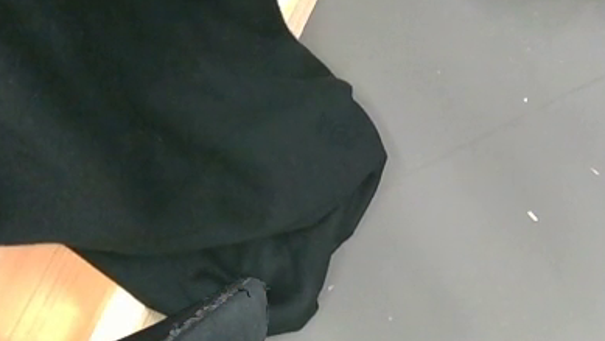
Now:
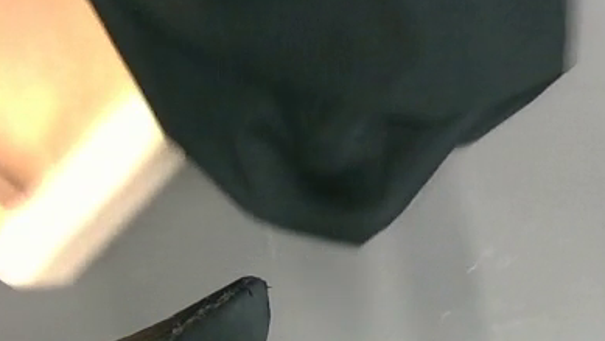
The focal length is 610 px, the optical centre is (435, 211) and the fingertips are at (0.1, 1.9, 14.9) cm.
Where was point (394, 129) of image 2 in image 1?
[289, 241]
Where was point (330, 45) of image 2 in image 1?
[221, 209]
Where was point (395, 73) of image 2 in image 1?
[270, 207]
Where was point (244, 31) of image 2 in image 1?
[168, 223]
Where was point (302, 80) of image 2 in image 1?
[213, 235]
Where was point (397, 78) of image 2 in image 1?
[273, 209]
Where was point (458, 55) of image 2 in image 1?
[305, 178]
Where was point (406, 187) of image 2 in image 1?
[314, 275]
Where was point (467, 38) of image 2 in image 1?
[306, 164]
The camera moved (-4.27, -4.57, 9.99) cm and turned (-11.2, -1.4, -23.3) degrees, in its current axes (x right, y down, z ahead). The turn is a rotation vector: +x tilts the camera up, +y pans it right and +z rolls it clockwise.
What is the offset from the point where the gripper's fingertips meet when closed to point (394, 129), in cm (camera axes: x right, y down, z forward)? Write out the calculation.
In image 1: (289, 241)
Lens distortion: small
Without the rotation = (289, 241) rotated by (11.2, 1.4, 23.3) degrees = (326, 66)
Parallax in x = 326 - 394 = -68 px
Pixels from centre = 326 - 435 = -109 px
Depth = (focal length * move right - pixels from centre * move ahead) / parallax = (610 * (-4.27) - (-109) * 9.99) / (-68) = (-2604.7 - (-1088.91)) / (-68) = -1515.79 / (-68) = 22.3 cm
Right of the camera = (x - centre x) * depth / focal length = (394 - 435) * 22.3 / 610 = -1.5 cm
Down from the camera = (y - centre y) * depth / focal length = (129 - 211) * 22.3 / 610 = -3.0 cm
From the fingertips = (right, down, depth) - fingertips = (-1.5, -3.0, 22.3) - (0.1, 1.9, 14.9) = (-1.6, -4.9, 7.4) cm
Between the fingers? no
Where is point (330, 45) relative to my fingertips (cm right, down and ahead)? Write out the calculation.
In image 1: (221, 209)
Lens distortion: small
Without the rotation = (221, 209) rotated by (11.2, 1.4, 23.3) degrees = (273, 7)
Parallax in x = 273 - 330 = -57 px
Pixels from centre = 273 - 435 = -162 px
Depth = (focal length * move right - pixels from centre * move ahead) / parallax = (610 * (-4.27) - (-162) * 9.99) / (-57) = (-2604.7 - (-1618.38)) / (-57) = -986.32 / (-57) = 17.3 cm
Right of the camera = (x - centre x) * depth / focal length = (330 - 435) * 17.3 / 610 = -3.0 cm
Down from the camera = (y - centre y) * depth / focal length = (45 - 211) * 17.3 / 610 = -4.7 cm
From the fingertips = (right, down, depth) - fingertips = (-3.0, -4.7, 17.3) - (0.1, 1.9, 14.9) = (-3.1, -6.6, 2.4) cm
Between the fingers? no
